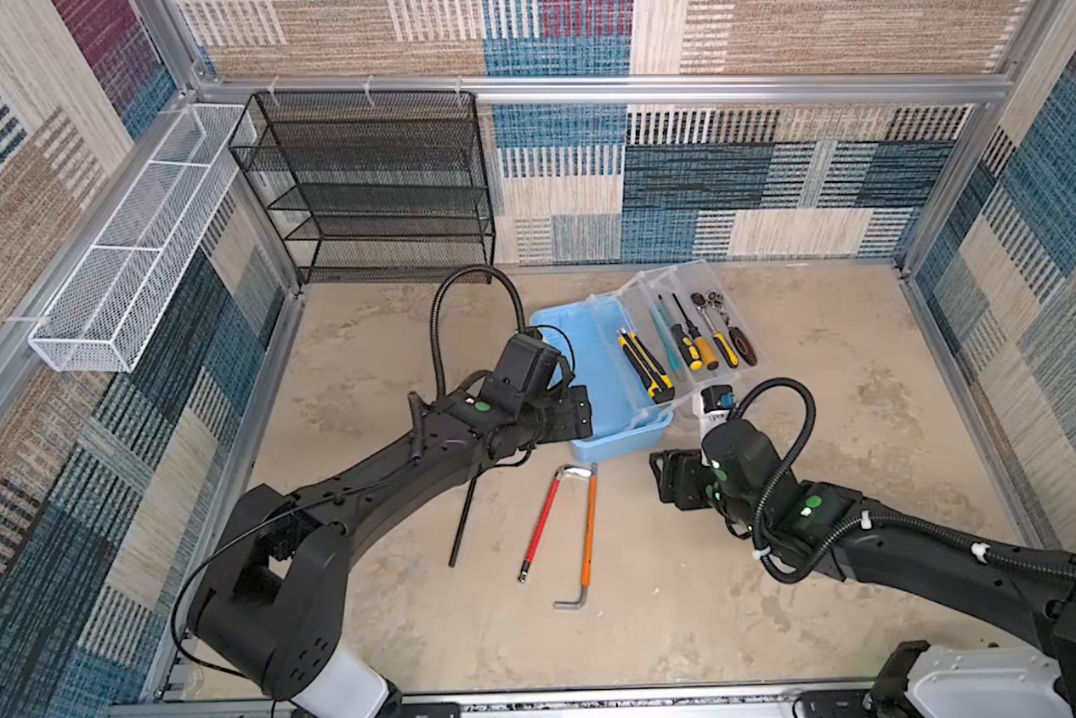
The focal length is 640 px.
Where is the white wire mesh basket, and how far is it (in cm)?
(116, 296), 73.4 cm
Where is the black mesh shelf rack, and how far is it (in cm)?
(359, 188), 112.5 cm
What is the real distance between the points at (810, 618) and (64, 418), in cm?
92.0
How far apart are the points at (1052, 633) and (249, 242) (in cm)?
119.1
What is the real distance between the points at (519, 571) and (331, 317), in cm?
58.8
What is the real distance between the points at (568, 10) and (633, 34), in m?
0.100
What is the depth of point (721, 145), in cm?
108.0
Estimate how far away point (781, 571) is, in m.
0.622
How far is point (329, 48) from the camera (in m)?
0.925
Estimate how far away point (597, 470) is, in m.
0.962
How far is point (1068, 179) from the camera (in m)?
0.867
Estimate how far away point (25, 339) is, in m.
0.632
